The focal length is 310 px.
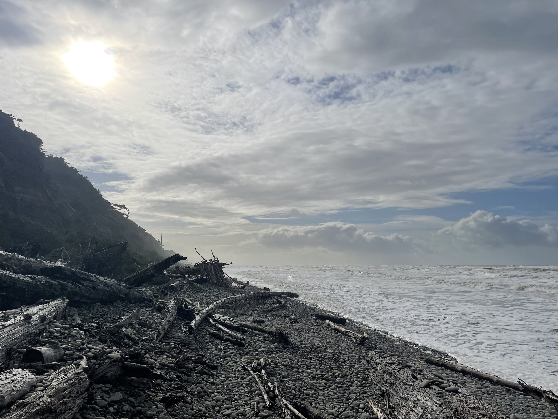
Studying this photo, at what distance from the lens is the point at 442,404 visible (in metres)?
5.57

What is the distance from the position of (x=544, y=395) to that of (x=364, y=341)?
483cm

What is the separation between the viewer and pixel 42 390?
4209 millimetres

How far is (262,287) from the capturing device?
93.7 ft

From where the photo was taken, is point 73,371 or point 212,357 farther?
point 212,357

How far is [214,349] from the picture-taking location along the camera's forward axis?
9.17 metres

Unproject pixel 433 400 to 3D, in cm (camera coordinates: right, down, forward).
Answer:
(288, 356, 572)

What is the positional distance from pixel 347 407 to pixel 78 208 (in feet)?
129

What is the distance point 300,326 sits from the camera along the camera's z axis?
1300 cm

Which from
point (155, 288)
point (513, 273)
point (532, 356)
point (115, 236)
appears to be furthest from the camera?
point (513, 273)

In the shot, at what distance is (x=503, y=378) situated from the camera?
332 inches

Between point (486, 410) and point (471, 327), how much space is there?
1024 cm

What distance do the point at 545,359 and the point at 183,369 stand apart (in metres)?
11.2

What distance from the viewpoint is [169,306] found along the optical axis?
11584 mm

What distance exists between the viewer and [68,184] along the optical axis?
1573 inches

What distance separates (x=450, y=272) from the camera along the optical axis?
53.2 m

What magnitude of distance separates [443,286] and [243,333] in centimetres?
2979

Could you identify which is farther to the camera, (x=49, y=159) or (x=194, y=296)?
(x=49, y=159)

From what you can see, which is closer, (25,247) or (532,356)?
(532,356)

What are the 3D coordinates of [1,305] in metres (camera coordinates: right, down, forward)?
(-8.10, 2.80, 8.89)

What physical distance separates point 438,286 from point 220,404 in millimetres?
34376

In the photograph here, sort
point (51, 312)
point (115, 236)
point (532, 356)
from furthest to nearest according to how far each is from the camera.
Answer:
point (115, 236)
point (532, 356)
point (51, 312)

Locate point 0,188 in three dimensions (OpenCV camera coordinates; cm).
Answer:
(-2304, -173, 2529)
